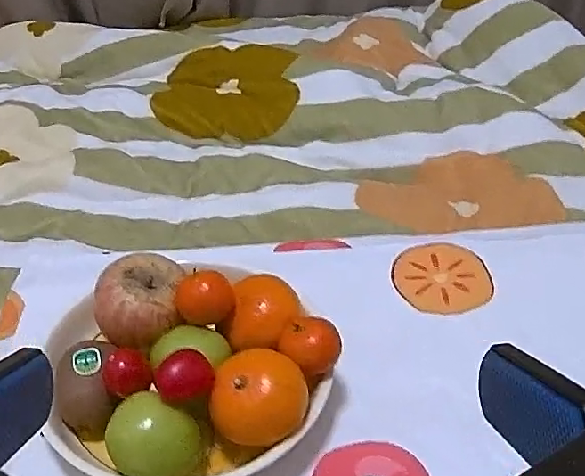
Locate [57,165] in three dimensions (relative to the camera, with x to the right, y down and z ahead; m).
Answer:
(-0.356, -0.108, 0.961)

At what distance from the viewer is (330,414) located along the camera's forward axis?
42.4 cm

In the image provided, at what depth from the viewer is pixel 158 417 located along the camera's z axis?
1.184ft

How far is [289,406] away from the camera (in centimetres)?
36.6

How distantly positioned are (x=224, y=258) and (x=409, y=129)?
1.715 feet

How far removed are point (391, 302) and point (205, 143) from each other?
604 mm

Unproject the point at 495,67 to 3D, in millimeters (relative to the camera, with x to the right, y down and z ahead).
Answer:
(387, -319, 1192)

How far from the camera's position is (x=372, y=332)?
480mm

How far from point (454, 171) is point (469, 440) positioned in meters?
0.586

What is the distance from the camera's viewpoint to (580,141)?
0.985 meters

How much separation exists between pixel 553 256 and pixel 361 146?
486mm

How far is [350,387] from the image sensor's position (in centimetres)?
44.2

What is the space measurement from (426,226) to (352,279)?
34.4 cm

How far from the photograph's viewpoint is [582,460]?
80mm

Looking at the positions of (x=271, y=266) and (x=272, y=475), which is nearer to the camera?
(x=272, y=475)

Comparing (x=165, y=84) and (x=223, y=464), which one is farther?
(x=165, y=84)

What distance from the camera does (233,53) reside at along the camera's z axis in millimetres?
1153

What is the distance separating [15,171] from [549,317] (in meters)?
0.811

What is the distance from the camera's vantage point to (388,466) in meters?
0.391

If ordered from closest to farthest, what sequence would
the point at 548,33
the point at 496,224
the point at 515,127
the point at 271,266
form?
the point at 271,266
the point at 496,224
the point at 515,127
the point at 548,33

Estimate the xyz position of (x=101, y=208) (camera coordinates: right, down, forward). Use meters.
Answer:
(-0.269, -0.041, 0.909)

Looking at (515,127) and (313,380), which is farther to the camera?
(515,127)

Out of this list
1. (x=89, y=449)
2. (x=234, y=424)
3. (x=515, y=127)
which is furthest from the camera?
(x=515, y=127)
